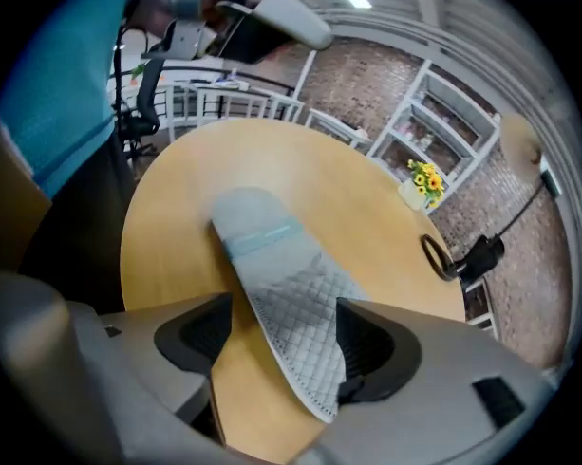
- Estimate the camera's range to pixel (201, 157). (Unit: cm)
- 21.5cm
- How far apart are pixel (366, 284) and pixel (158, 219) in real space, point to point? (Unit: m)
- 0.282m
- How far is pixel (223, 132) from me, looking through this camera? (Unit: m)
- 0.295m
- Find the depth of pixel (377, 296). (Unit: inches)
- 7.0in
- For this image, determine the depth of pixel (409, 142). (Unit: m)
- 1.167m
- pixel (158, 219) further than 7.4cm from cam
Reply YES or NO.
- YES
